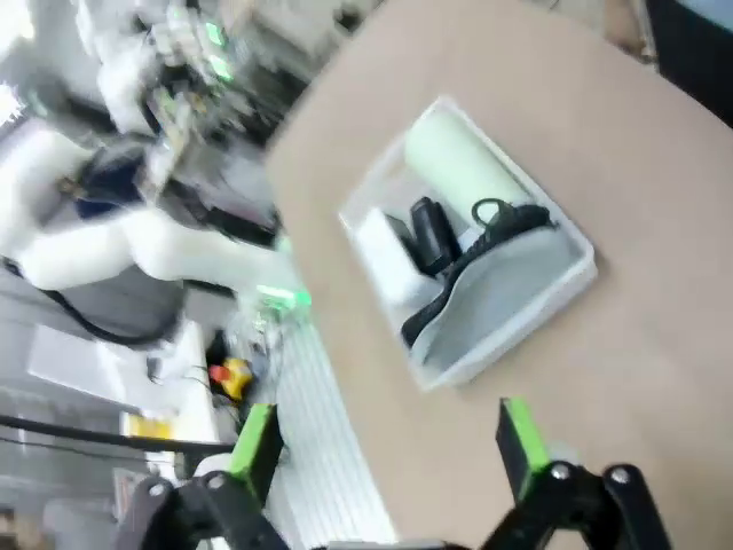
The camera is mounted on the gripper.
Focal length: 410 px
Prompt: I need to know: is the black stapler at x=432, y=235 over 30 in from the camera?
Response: no

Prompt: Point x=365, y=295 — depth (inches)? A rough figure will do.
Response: 24 in.

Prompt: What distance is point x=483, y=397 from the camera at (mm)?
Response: Estimated at 430 mm.

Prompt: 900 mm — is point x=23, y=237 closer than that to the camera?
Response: yes

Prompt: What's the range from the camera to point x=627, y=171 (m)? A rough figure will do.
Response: Around 0.36 m.

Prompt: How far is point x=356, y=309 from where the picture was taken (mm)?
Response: Roughly 608 mm from the viewpoint.

